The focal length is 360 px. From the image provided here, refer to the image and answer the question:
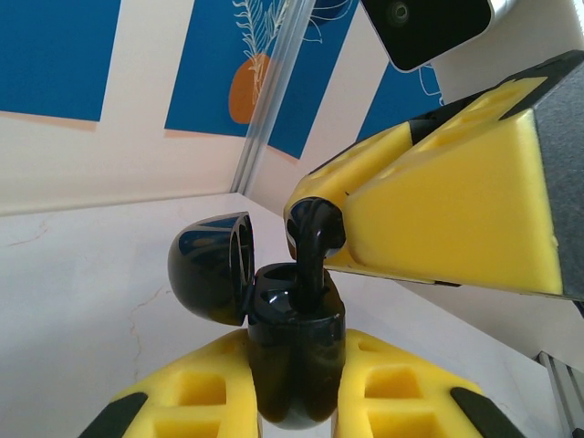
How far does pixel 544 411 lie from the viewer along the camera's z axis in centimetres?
48.5

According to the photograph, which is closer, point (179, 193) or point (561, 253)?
point (561, 253)

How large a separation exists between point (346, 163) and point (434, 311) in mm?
618

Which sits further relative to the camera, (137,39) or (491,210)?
(137,39)

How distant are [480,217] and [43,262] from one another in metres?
0.469

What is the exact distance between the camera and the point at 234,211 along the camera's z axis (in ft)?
2.484

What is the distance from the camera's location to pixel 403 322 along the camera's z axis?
57.3cm

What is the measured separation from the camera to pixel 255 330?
0.073 metres

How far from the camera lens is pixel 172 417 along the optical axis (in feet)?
0.187

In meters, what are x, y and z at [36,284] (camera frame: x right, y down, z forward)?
(-0.268, 0.069, 0.371)

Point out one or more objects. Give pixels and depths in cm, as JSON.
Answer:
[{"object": "black curved earbud", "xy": [312, 239], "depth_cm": 8.0}]

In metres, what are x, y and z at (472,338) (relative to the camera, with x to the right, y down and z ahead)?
(0.304, 0.204, 0.603)

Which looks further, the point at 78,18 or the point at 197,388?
the point at 78,18

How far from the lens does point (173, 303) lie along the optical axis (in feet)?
1.388

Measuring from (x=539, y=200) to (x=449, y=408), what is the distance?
0.039 m

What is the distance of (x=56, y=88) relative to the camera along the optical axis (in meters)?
0.471

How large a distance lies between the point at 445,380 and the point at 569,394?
0.671 meters

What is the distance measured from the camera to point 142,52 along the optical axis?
1.801 feet
